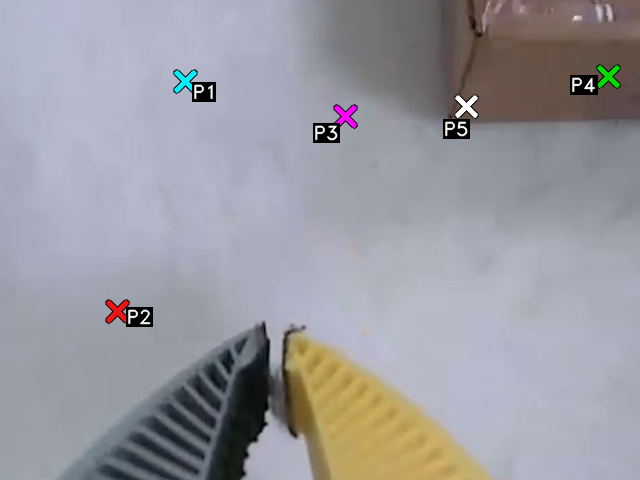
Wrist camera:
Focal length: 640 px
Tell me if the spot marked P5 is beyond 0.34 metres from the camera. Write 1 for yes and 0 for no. 0
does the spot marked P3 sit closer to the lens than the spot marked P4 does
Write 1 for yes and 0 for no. 0
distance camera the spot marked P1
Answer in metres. 0.188 metres
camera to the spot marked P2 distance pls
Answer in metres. 0.178 metres
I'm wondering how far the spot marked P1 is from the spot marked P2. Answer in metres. 0.070 metres
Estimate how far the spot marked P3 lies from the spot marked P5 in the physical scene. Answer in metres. 0.034 metres
